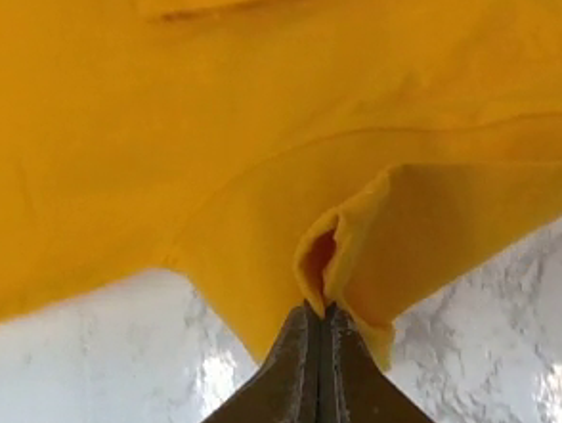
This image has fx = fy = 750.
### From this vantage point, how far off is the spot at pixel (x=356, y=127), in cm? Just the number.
31.4

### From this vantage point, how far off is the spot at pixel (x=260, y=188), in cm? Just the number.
30.9

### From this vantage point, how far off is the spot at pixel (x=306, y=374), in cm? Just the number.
10.9

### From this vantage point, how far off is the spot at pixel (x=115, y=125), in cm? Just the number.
34.6

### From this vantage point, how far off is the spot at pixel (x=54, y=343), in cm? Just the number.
33.7

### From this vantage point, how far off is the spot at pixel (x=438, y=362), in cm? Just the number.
29.6

